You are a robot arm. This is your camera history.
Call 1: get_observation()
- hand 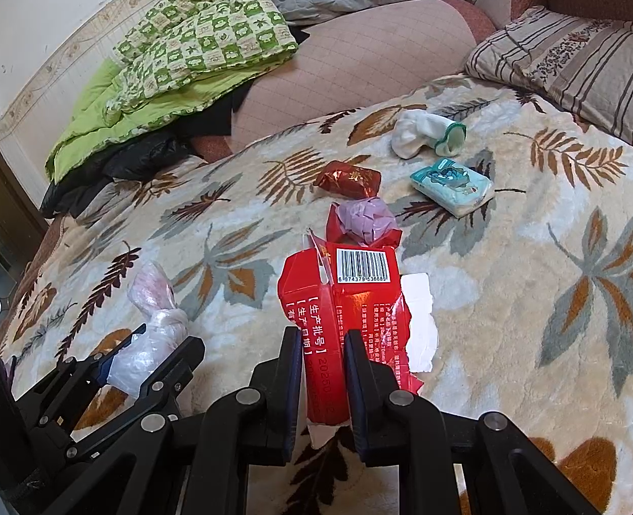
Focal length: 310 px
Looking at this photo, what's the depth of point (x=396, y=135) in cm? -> 36.1
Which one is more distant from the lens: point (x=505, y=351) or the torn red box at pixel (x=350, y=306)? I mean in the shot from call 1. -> point (x=505, y=351)
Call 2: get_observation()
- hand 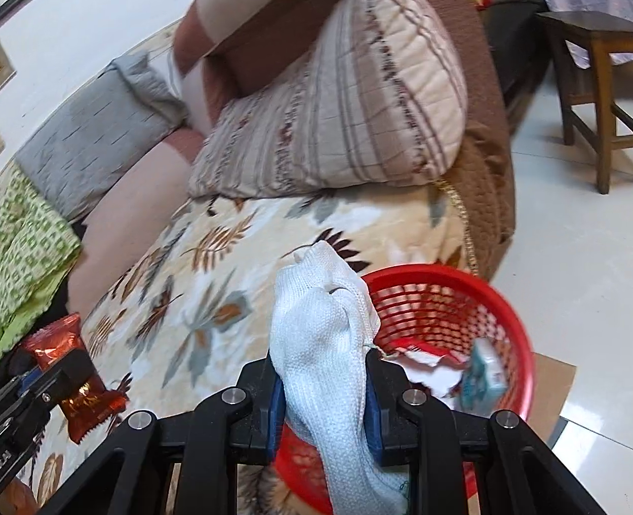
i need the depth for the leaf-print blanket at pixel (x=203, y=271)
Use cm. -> 49.3
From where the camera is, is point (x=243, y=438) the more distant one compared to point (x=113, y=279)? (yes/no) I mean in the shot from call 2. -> no
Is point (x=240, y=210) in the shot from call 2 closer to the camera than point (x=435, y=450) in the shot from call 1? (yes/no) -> no
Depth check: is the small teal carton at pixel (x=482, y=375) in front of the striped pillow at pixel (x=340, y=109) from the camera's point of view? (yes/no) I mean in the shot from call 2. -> yes
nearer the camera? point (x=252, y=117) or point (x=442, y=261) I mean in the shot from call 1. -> point (x=442, y=261)
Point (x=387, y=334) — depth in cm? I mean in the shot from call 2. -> 29.7
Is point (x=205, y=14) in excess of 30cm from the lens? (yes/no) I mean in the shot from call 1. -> yes
